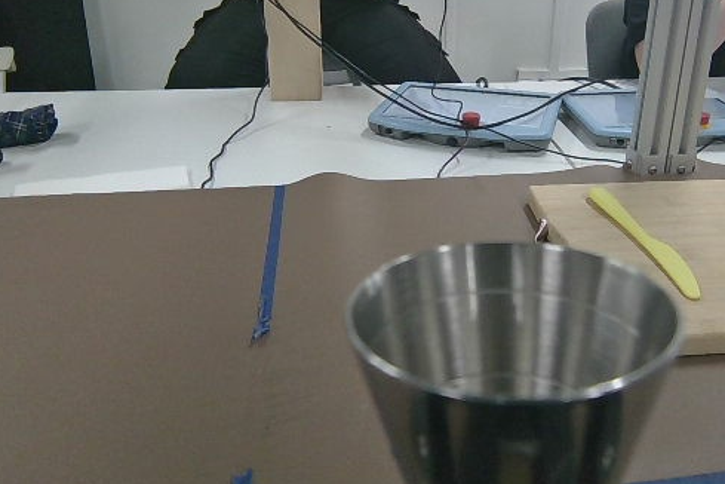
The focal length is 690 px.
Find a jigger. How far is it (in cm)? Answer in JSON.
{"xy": [516, 361], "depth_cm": 18.5}
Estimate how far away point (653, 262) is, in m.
0.53
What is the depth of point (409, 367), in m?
0.18
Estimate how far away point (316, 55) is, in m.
1.25
